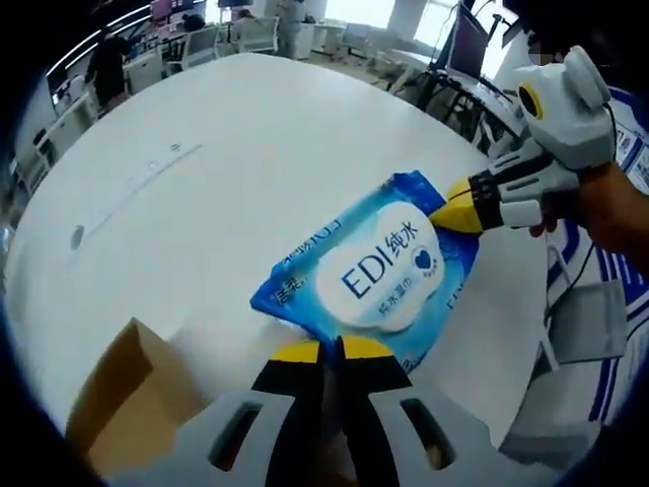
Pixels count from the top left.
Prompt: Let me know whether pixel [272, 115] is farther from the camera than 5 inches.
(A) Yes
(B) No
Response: A

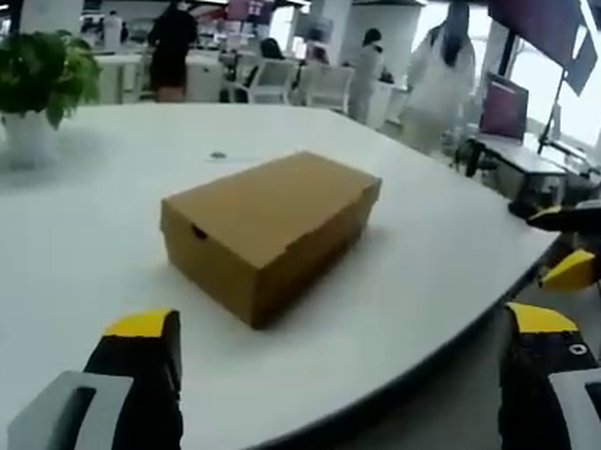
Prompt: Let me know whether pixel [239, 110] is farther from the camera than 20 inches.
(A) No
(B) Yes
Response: B

